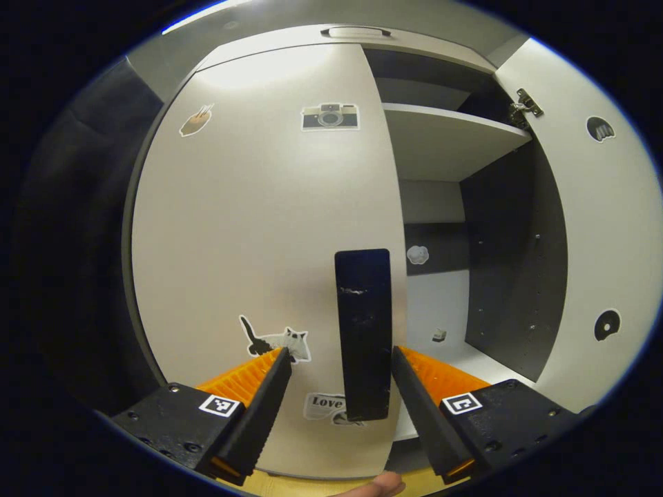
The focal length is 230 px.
In this image, the depth of the white shelves @ (451,134) is roughly 23.6 centimetres.
Between the spot at pixel (242,184) and the black vertical handle @ (364,330), the object deeper in the scene is the spot at pixel (242,184).
Looking through the camera, the spot at pixel (195,178) is about 15.9 centimetres away.
The range from the camera to the spot at pixel (193,322) is 15.2 centimetres.
Between the spot at pixel (434,253) and the spot at pixel (193,322), the distance is 44.3 centimetres.
Comparing the spot at pixel (434,253) and the spot at pixel (249,330), the smaller distance from the camera belongs to the spot at pixel (249,330).
